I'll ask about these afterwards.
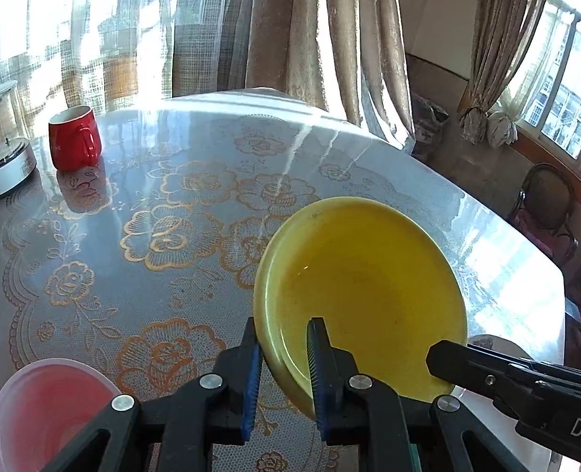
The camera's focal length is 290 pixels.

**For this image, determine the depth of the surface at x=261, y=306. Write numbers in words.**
one hundred six millimetres

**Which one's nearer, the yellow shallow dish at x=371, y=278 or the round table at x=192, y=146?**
the yellow shallow dish

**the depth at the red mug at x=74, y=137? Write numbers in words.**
three hundred seventeen millimetres

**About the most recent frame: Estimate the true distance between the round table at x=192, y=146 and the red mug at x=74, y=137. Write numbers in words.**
two hundred three millimetres

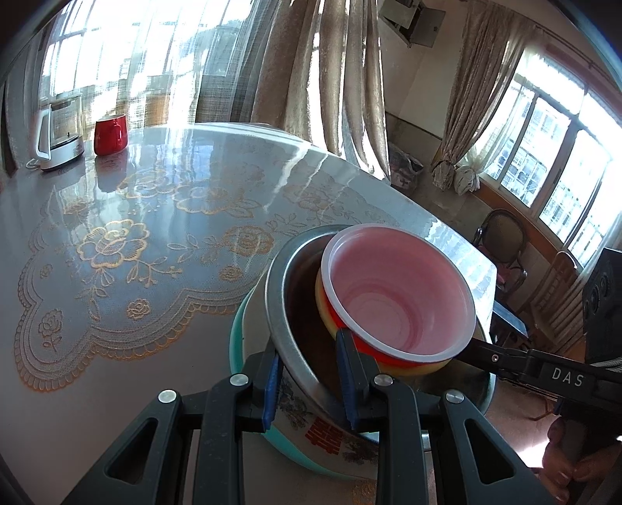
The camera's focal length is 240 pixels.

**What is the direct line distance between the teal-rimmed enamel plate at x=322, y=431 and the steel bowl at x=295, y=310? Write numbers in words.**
seventy-one millimetres

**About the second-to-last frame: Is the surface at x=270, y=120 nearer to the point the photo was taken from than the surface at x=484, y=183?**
yes

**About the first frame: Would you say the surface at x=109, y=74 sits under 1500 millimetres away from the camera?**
yes

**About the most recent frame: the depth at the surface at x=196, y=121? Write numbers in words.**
eight hundred forty-five millimetres

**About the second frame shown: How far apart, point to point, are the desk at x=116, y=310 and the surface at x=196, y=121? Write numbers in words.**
one thousand sixty-six millimetres

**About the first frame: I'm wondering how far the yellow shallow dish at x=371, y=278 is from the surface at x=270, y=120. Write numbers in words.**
five hundred thirty-four millimetres

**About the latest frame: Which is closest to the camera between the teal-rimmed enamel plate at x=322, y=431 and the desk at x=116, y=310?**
the teal-rimmed enamel plate

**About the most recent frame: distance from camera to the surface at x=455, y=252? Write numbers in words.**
four hundred eighteen millimetres

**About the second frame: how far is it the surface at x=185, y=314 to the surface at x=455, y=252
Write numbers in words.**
four hundred seventy-three millimetres

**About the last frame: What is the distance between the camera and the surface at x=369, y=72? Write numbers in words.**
nine hundred fifty-nine millimetres

